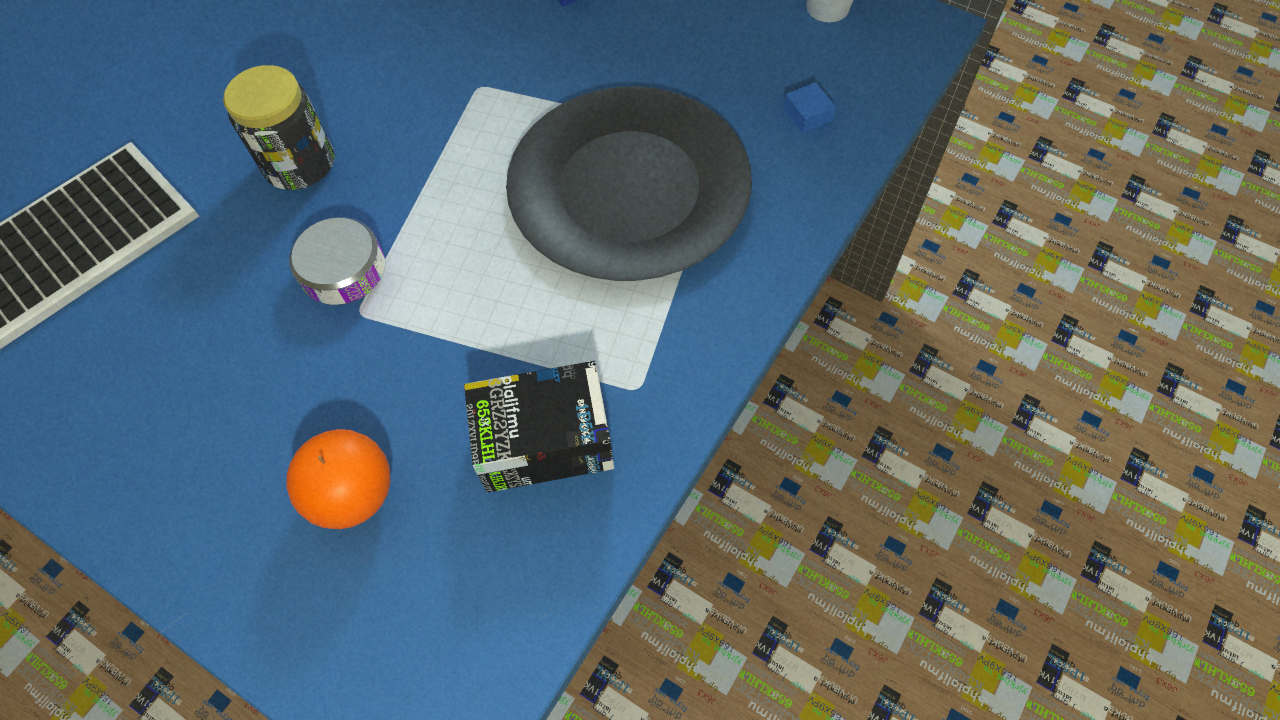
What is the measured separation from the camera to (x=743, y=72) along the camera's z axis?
0.997 meters

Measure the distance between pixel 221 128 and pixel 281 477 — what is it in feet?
1.414

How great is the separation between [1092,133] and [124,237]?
1660mm

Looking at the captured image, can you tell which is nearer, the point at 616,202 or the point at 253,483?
the point at 253,483

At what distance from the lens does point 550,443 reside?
724 mm

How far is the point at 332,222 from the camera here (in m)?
0.870

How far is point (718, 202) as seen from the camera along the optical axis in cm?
90.0

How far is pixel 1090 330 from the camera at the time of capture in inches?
60.22

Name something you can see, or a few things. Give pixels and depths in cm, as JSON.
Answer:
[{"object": "box", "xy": [538, 426], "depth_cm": 73.1}, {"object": "block", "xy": [809, 107], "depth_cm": 94.1}]

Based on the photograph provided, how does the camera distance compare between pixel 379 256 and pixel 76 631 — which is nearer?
pixel 379 256

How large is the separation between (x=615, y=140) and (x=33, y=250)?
23.48 inches

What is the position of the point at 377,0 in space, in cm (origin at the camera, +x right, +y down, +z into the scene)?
(-31.4, -43.1, 106.7)

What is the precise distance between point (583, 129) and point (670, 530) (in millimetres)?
678

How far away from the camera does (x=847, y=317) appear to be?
1.554m

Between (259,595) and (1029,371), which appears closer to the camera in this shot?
(259,595)

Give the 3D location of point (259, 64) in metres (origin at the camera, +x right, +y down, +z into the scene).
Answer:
(-0.437, -0.339, 1.022)

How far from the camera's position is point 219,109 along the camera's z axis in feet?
3.252

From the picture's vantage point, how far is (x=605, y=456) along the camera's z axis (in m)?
0.751
